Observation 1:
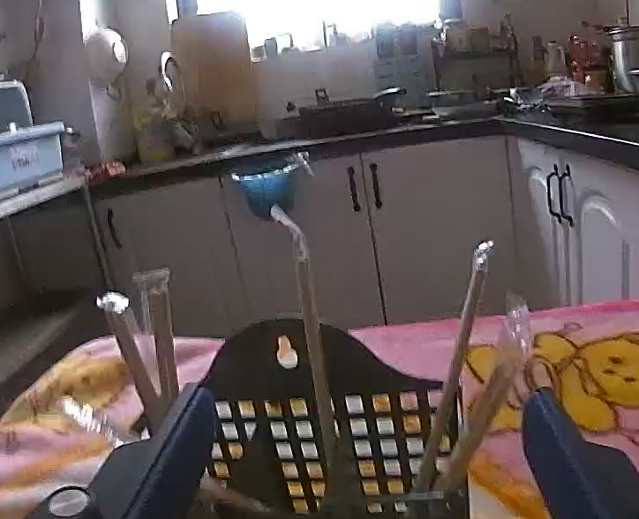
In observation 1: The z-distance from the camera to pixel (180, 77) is 1.87 meters.
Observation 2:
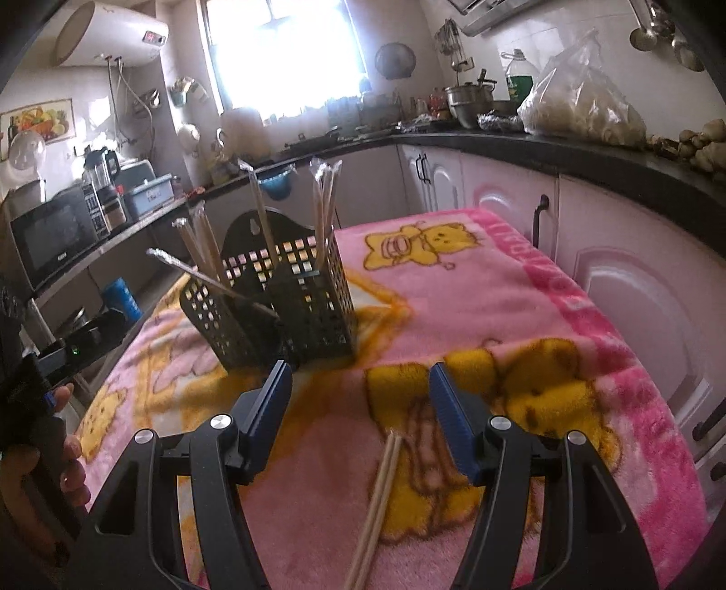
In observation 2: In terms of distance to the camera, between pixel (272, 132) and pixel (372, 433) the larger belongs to pixel (272, 132).
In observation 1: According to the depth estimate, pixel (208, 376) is 0.29 meters from the camera.
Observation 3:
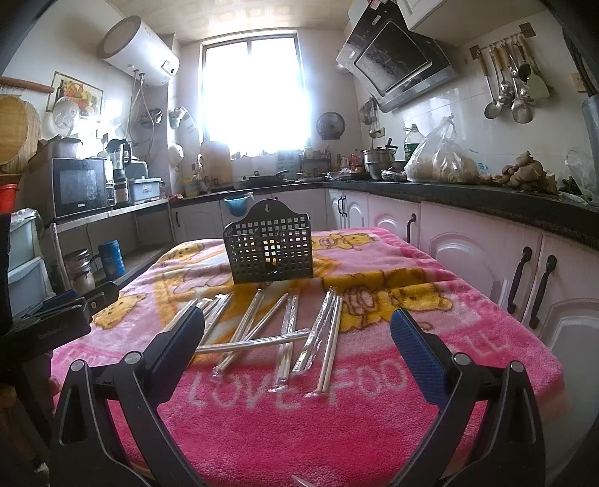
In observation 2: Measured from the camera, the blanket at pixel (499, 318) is 0.28 meters away.
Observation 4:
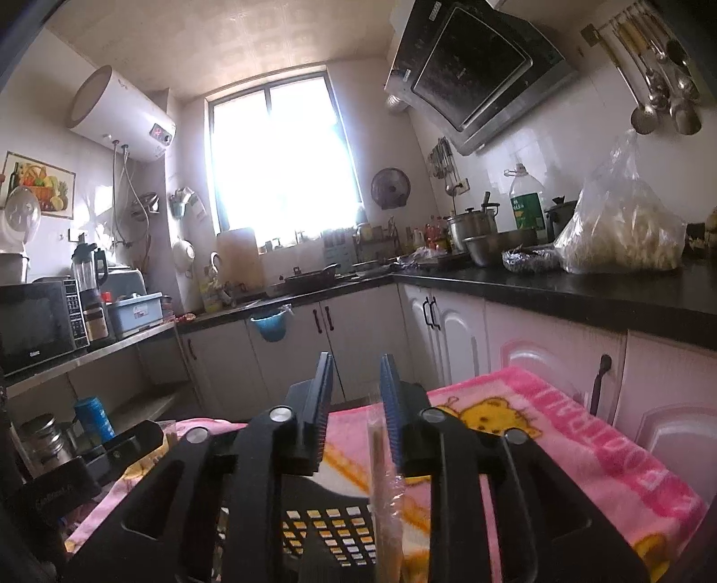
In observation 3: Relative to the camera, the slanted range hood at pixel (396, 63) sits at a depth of 0.95 meters.
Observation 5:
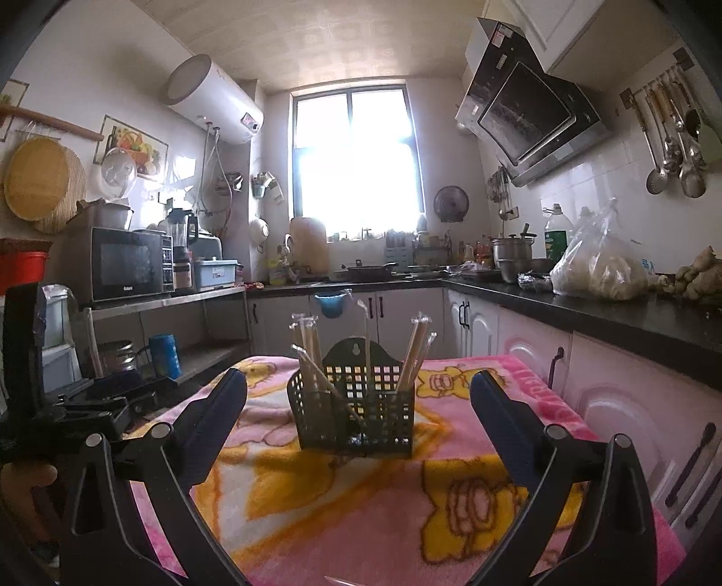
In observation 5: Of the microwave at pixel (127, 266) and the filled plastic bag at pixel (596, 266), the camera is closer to the filled plastic bag.
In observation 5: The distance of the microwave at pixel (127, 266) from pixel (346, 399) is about 0.99 meters.
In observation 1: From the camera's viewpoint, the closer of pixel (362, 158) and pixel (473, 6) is pixel (362, 158).
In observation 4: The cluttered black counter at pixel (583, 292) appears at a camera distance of 0.27 meters.
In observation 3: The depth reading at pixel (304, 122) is 2.15 meters.
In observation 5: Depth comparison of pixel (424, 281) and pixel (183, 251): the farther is pixel (424, 281).
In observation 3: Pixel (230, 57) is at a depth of 1.90 meters.
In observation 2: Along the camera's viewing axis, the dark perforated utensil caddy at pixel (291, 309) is 0.26 meters out.
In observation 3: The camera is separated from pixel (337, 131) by 2.09 meters.
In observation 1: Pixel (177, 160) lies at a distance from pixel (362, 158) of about 0.69 meters.
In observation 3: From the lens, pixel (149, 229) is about 1.65 meters away.
